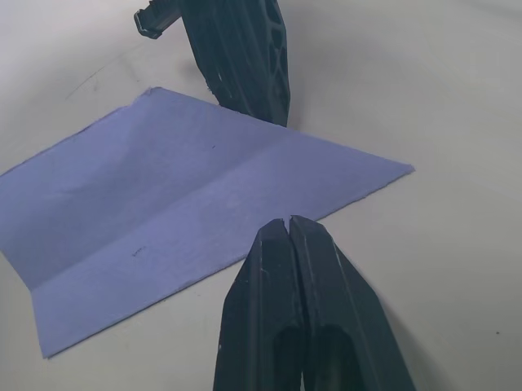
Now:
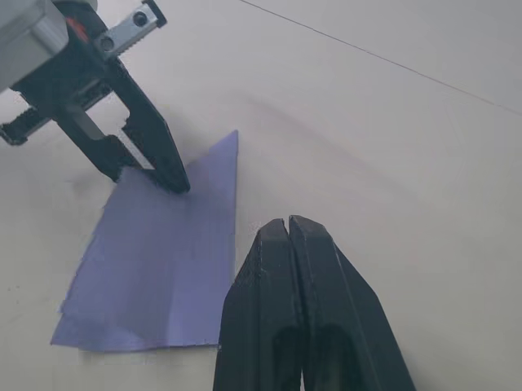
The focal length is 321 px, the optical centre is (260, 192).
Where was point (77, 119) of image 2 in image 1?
moved
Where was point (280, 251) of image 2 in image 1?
on the gripper
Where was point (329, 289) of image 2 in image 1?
on the gripper
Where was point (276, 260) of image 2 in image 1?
on the gripper
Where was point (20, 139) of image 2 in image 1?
moved
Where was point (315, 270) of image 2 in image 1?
on the gripper
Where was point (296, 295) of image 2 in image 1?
on the gripper
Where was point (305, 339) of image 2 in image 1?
on the gripper
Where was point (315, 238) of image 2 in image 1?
on the gripper
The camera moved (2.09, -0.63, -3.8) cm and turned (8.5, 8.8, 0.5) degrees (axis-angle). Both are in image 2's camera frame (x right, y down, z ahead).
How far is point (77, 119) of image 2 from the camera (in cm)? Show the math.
Same point in image 1: it moved, so can't triangulate
Depth ≈ 17.2 cm
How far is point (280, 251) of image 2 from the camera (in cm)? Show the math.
Same point in image 1: it moves with the camera, so can't triangulate
Depth ≈ 7.3 cm
